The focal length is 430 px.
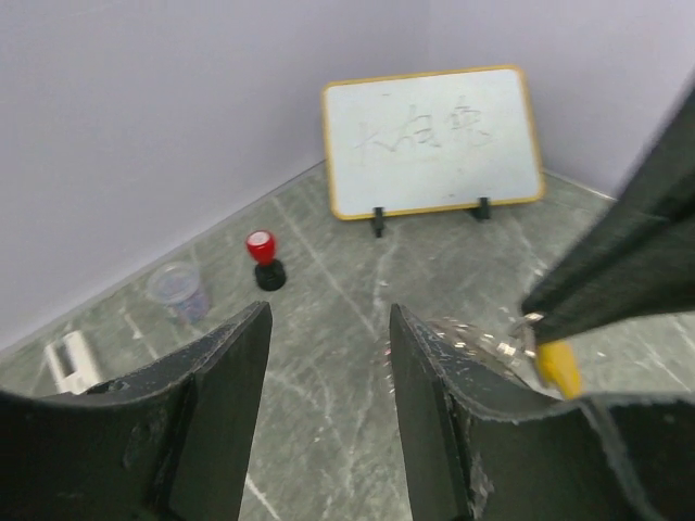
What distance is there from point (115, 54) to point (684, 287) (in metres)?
0.541

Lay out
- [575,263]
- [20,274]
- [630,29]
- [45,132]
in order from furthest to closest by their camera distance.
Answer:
1. [630,29]
2. [20,274]
3. [45,132]
4. [575,263]

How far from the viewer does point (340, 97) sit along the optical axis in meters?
0.622

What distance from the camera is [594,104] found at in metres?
0.615

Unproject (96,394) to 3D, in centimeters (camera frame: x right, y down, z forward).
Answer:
(-4.2, 2.2, 7.1)

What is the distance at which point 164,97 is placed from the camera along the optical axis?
519mm

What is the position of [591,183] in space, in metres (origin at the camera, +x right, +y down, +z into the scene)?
(0.396, -0.128, 0.682)

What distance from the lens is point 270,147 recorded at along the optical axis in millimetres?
672

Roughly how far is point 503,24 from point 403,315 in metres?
0.689

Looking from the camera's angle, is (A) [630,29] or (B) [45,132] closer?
(B) [45,132]

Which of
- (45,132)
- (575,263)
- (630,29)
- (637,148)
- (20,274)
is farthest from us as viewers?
(637,148)

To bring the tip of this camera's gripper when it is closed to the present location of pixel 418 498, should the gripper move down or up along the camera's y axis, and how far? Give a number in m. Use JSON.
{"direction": "down", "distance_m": 0.032}

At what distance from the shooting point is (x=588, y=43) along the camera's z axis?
580 mm

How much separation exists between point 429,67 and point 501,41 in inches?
6.22

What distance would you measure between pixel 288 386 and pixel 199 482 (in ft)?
1.252

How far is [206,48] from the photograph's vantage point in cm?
52.4

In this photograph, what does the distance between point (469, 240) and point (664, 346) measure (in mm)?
247

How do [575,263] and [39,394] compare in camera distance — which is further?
[39,394]

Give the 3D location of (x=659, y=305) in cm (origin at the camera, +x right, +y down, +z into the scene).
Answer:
(8.1, 1.1, 10.9)

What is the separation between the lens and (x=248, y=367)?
0.116 metres

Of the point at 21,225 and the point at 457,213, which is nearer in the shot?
the point at 21,225

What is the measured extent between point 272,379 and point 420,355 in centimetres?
38.8

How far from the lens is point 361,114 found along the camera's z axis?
0.617m

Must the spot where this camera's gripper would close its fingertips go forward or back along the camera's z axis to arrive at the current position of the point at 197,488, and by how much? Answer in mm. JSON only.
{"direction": "back", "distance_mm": 70}

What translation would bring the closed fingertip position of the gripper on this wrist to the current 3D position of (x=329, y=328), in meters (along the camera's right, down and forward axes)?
(-0.021, 0.057, 0.349)

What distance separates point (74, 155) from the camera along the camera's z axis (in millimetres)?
481

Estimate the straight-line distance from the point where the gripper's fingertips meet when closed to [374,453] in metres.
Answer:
0.294
